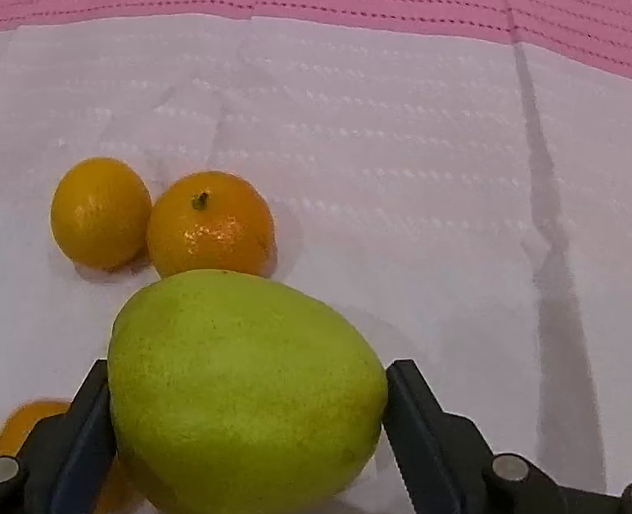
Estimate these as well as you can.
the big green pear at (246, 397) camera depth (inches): 3.5
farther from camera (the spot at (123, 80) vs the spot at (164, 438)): spot at (123, 80)
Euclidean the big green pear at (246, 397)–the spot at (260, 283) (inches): 1.1
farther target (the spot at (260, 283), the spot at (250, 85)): spot at (250, 85)
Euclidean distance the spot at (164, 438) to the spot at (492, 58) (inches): 8.9
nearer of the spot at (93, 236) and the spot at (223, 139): spot at (93, 236)
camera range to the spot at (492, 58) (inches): 8.9
